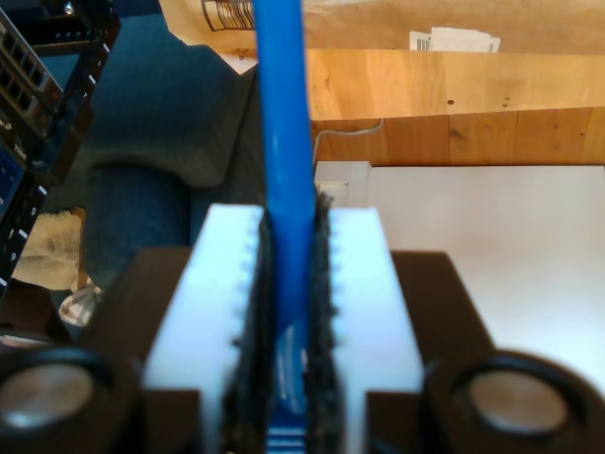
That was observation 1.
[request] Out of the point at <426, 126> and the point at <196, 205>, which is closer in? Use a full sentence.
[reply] In the depth comparison of the point at <426, 126> and the point at <196, 205>, the closer one is the point at <196, 205>.
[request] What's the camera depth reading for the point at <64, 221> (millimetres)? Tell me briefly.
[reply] The depth of the point at <64, 221> is 1563 millimetres.
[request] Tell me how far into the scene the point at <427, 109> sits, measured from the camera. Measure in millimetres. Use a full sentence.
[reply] Looking through the camera, the point at <427, 109> is about 716 millimetres away.
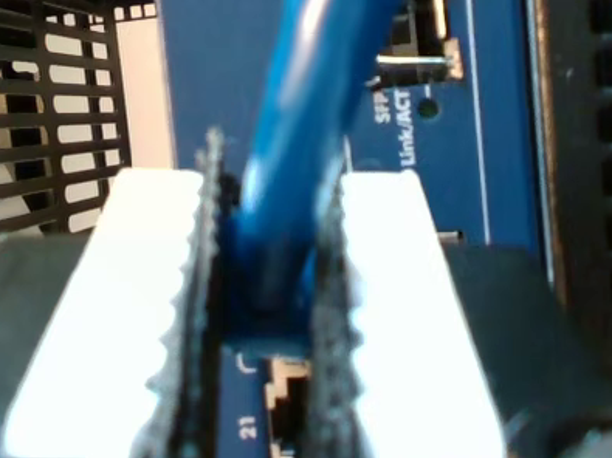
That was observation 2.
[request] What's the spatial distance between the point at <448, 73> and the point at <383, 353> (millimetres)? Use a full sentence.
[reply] The Euclidean distance from the point at <448, 73> to the point at <383, 353> measures 47 millimetres.
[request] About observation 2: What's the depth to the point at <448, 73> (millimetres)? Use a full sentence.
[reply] From the lens, the point at <448, 73> is about 111 millimetres away.
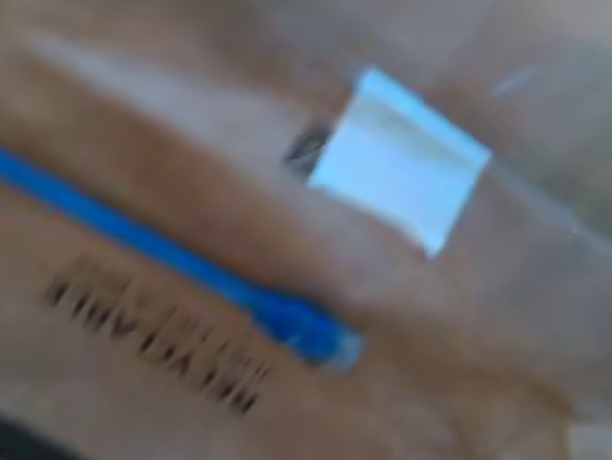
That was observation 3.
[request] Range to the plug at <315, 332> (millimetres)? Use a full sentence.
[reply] Looking through the camera, the plug at <315, 332> is about 364 millimetres away.
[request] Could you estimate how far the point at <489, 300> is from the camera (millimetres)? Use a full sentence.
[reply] Relative to the camera, the point at <489, 300> sits at a depth of 384 millimetres.
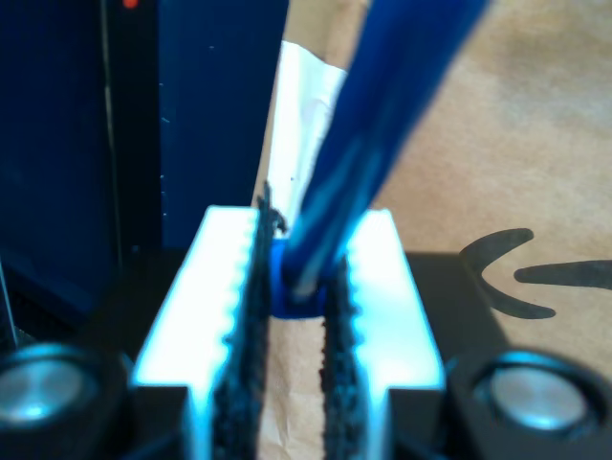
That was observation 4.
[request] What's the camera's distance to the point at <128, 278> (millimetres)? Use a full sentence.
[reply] The point at <128, 278> has a depth from the camera of 85 millimetres.
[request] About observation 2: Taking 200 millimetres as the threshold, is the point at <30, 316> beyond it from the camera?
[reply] No.
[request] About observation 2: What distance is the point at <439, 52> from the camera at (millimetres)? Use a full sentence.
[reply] The camera is separated from the point at <439, 52> by 111 millimetres.
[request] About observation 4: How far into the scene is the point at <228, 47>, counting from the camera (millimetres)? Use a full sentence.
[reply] The distance between the lens and the point at <228, 47> is 353 millimetres.
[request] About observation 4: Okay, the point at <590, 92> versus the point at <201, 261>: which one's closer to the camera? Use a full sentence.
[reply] Of the point at <590, 92> and the point at <201, 261>, the one in front from the camera's view is the point at <201, 261>.
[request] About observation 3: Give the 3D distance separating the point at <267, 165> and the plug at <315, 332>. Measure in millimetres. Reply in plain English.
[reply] Straight-line distance, the point at <267, 165> to the plug at <315, 332>: 67 millimetres.
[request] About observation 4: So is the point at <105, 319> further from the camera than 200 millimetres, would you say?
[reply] No.
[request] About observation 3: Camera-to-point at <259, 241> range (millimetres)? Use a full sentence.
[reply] From where the picture was taken, the point at <259, 241> is about 361 millimetres away.
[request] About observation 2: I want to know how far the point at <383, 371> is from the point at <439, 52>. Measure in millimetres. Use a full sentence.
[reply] The point at <383, 371> and the point at <439, 52> are 51 millimetres apart.
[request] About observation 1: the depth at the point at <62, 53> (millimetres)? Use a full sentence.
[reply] Seen from the camera, the point at <62, 53> lies at a depth of 602 millimetres.
